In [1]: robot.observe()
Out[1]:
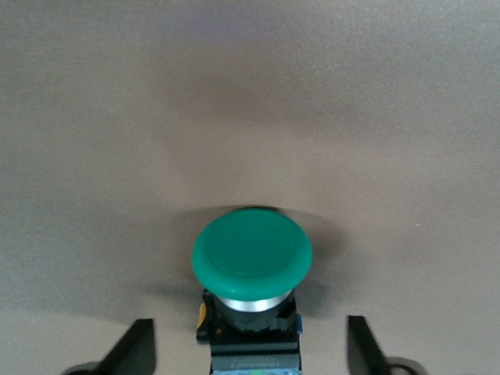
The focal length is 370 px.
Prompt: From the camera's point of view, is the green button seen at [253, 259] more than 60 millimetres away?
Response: yes

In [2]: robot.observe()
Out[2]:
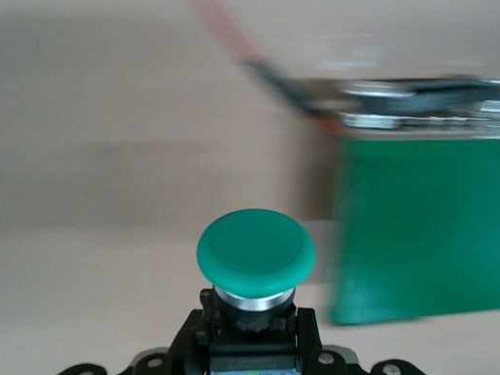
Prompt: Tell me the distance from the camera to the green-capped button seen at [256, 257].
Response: Depth: 120 millimetres.

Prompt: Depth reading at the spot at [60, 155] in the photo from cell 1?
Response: It's about 125 millimetres away.

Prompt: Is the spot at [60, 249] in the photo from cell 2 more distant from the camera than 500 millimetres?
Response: no

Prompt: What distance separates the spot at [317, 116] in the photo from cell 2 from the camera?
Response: I'd estimate 268 millimetres.

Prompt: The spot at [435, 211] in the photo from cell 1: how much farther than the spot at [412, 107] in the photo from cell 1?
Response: About 21 millimetres further away.

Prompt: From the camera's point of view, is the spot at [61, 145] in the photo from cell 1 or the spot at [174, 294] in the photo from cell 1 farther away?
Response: The spot at [174, 294] in the photo from cell 1 sits farther back.

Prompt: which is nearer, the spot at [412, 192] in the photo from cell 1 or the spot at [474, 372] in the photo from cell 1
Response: Looks like the spot at [412, 192] in the photo from cell 1.

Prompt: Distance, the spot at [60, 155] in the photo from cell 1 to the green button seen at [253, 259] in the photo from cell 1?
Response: Approximately 71 millimetres.

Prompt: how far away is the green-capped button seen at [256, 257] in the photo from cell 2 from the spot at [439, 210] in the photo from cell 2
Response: About 166 millimetres, straight-line.

